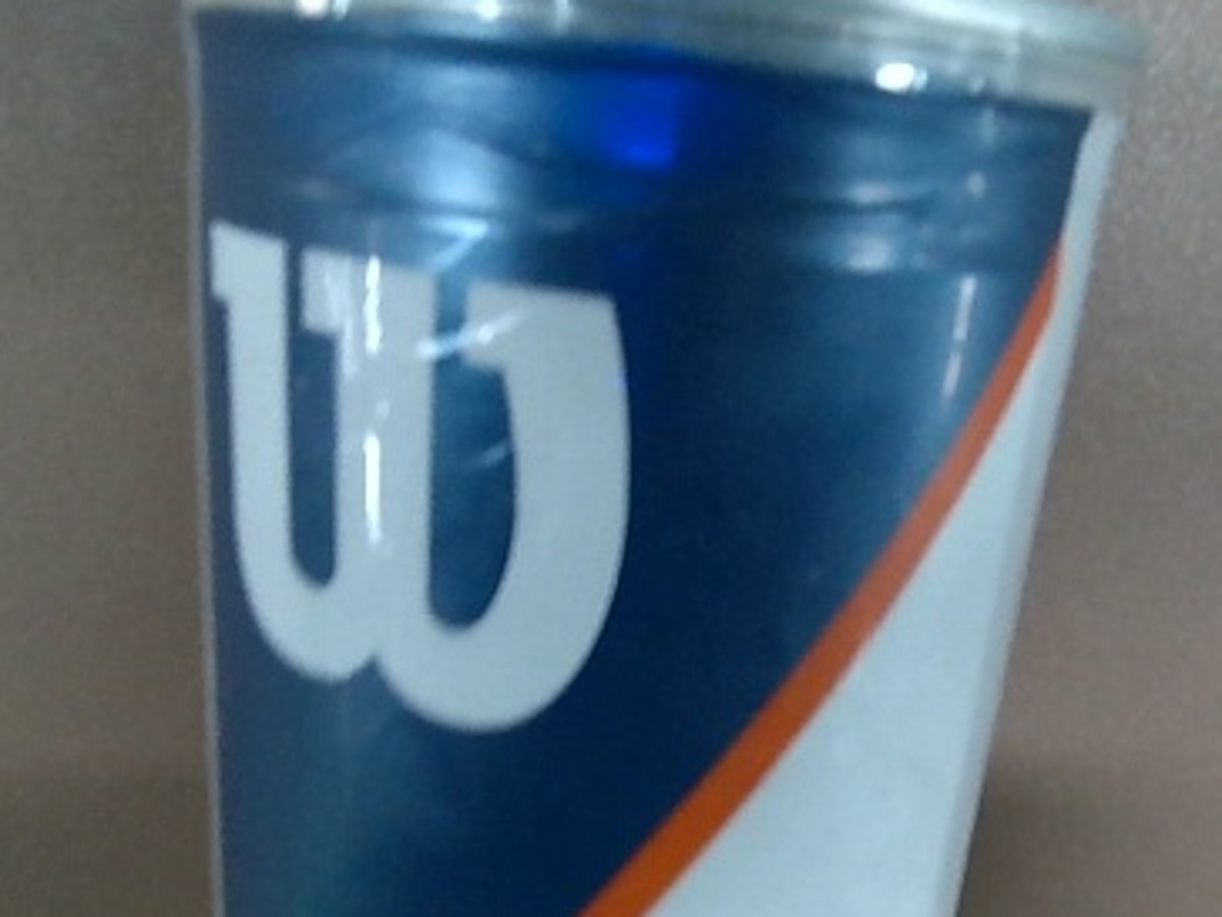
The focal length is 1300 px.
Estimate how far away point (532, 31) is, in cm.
8.1
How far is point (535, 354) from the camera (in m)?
0.086
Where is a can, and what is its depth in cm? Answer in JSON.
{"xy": [639, 300], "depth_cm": 8.5}
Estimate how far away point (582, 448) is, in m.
0.088
